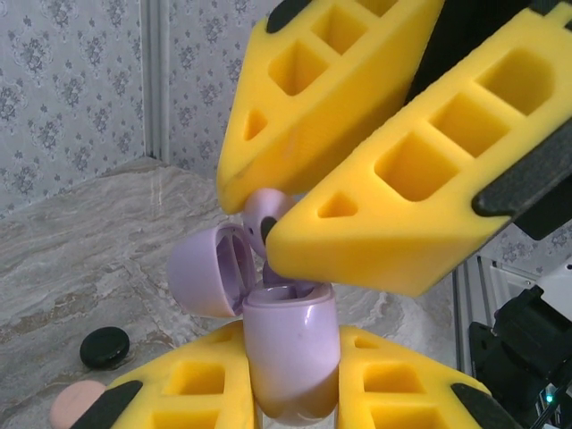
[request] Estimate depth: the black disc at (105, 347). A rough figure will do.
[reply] 378 mm
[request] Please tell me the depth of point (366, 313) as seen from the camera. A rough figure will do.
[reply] 519 mm
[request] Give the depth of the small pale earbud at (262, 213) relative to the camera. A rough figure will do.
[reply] 73 mm
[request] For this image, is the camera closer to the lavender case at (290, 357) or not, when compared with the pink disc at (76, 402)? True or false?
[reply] True
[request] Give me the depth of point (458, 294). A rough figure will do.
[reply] 592 mm
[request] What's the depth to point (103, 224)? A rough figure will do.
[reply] 581 mm
